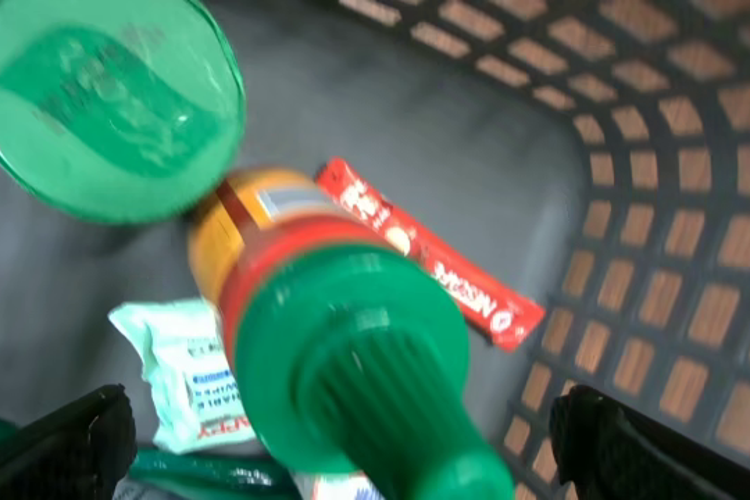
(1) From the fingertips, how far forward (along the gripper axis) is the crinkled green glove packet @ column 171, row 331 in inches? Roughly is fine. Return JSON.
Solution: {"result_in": 3}
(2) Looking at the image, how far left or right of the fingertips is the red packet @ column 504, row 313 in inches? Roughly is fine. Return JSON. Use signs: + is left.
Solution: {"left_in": -3}
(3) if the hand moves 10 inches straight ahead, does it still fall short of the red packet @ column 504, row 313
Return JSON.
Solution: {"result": false}
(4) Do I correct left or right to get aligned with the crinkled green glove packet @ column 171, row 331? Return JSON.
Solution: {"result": "left"}
